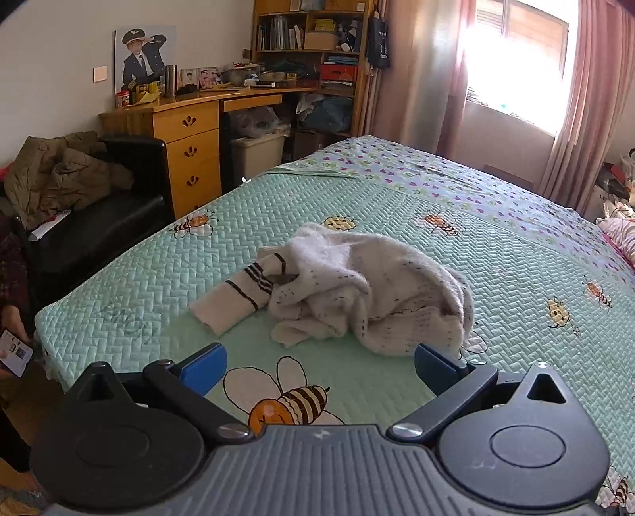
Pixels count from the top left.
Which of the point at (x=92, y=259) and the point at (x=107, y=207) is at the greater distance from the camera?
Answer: the point at (x=107, y=207)
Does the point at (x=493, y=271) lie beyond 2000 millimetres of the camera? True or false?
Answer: false
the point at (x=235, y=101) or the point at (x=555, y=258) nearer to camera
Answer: the point at (x=555, y=258)
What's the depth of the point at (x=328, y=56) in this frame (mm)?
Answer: 1736 millimetres
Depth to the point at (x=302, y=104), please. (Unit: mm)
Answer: 1951 millimetres
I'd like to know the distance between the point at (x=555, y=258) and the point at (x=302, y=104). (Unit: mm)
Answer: 1927 millimetres
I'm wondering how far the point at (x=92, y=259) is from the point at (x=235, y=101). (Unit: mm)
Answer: 1250 millimetres
